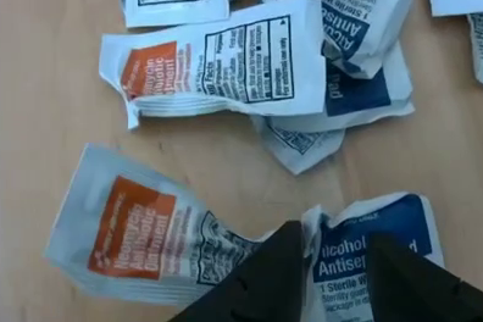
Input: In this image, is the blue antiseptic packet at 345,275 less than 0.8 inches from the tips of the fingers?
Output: yes
